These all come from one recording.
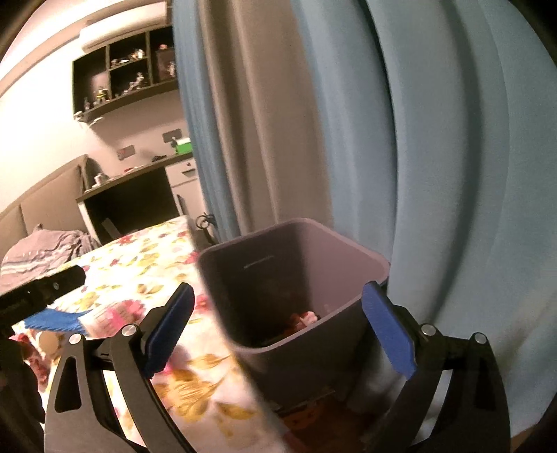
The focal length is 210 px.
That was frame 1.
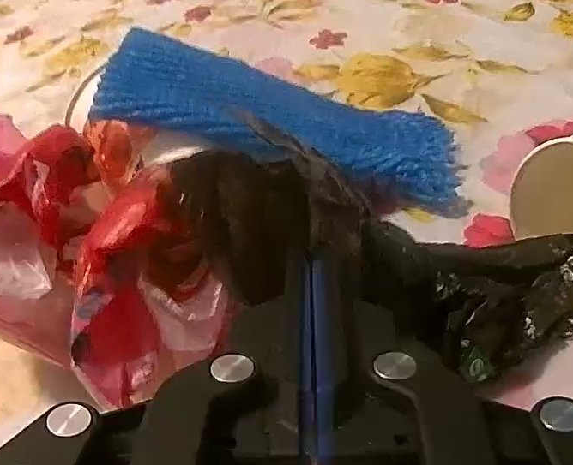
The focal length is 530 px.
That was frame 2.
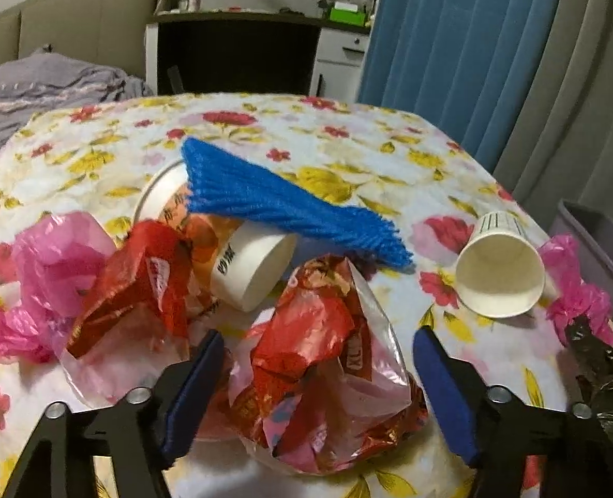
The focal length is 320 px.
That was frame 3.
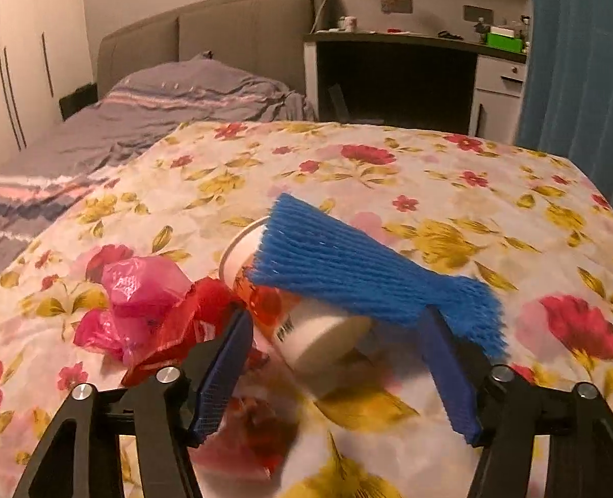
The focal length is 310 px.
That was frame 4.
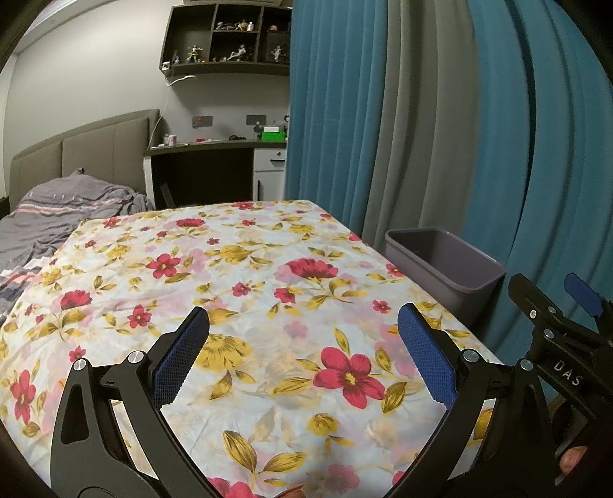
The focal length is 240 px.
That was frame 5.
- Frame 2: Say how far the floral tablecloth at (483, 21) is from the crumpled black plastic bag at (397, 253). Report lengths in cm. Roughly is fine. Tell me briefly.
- ~30cm
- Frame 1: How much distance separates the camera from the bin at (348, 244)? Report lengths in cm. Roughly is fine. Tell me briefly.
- It's 32cm away.
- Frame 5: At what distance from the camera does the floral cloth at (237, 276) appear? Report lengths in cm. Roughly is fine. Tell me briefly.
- 36cm, roughly.
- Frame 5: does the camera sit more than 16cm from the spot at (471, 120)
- Yes
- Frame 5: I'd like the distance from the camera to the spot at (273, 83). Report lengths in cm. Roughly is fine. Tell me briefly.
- Looks like 162cm.
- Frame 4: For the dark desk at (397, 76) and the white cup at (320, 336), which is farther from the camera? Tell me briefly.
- The dark desk is deeper.
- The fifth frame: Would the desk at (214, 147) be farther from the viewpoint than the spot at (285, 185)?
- No
